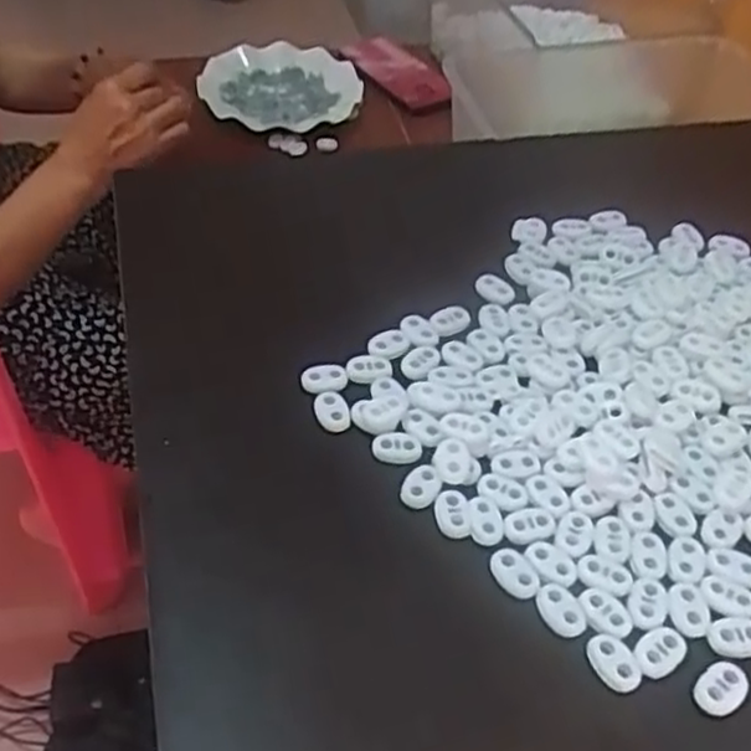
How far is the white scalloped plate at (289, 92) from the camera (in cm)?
103.9
